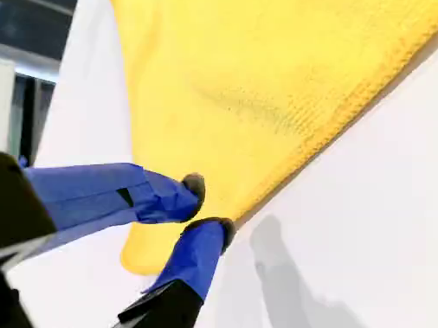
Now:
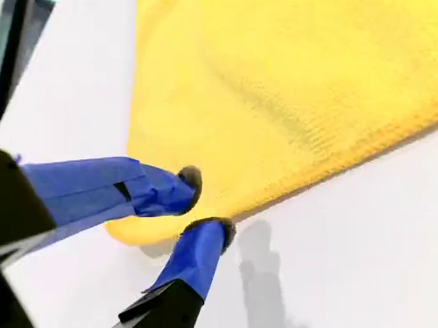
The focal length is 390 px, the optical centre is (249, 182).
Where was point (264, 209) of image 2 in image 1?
[264, 204]
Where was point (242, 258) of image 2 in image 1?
[256, 258]
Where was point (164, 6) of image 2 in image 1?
[143, 47]
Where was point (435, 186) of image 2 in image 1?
[417, 130]
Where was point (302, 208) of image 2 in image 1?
[299, 191]
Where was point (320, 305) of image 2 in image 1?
[335, 282]
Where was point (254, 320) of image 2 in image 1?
[276, 316]
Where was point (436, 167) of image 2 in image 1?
[414, 111]
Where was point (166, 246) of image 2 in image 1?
hidden
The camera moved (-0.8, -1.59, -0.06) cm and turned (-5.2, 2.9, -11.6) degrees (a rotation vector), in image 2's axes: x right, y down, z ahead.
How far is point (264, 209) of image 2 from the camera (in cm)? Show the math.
Same point in image 1: (264, 204)
Lens distortion: small
With the camera's turn undone = (264, 204) rotated by (5.2, -2.9, 11.6) degrees = (243, 169)
Parallax in y = 169 − 209 = -40 px
Pixels from centre = 169 − 182 = -13 px
Depth = (focal length × move down − pixels from centre × move ahead) ÷ parallax = (390 × (-1.59) − (-13) × (-0.06)) ÷ (-40) = (-620.1 − 0.78) ÷ (-40) = -620.88 ÷ (-40) = 15.5 cm
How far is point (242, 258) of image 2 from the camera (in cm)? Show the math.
Same point in image 1: (256, 258)
Lens distortion: small
With the camera's turn undone = (256, 258) rotated by (5.2, -2.9, 11.6) degrees = (225, 220)
Parallax in y = 220 − 258 = -38 px
Pixels from centre = 220 − 182 = 38 px
Depth = (focal length × move down − pixels from centre × move ahead) ÷ parallax = (390 × (-1.59) − 38 × (-0.06)) ÷ (-38) = (-620.1 − (-2.28)) ÷ (-38) = -617.82 ÷ (-38) = 16.3 cm
